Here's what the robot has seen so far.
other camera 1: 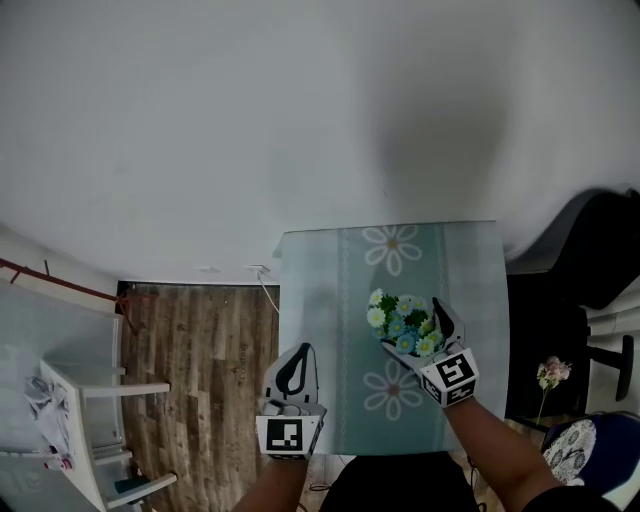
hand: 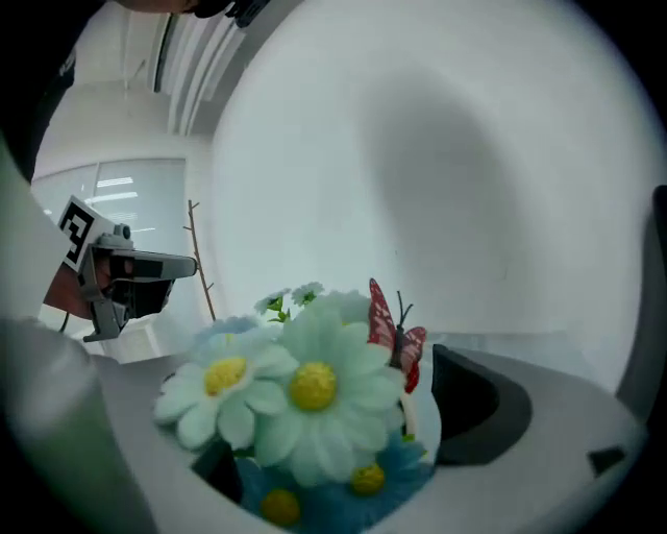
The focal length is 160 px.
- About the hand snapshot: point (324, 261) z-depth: 16.0 in
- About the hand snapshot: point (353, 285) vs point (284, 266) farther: point (284, 266)
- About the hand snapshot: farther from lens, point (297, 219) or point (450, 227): point (297, 219)
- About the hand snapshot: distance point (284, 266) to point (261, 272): 8.5 in
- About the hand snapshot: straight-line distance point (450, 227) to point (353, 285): 8.9 in
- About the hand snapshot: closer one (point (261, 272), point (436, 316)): point (436, 316)
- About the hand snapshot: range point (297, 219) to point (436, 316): 16.7 in
